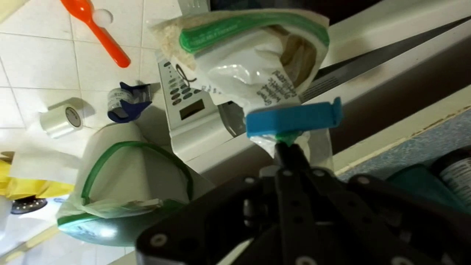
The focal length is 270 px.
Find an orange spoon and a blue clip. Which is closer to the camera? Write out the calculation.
Orange spoon: pixel (105, 40), depth: about 46.6 cm
Blue clip: pixel (290, 118), depth: about 15.3 cm
Compare the depths: 15.3 < 46.6
Closer: blue clip
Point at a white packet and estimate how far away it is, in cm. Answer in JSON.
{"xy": [235, 76], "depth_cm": 15.1}
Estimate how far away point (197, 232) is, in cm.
9.0
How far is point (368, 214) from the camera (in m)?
0.091
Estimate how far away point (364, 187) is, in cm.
11.5
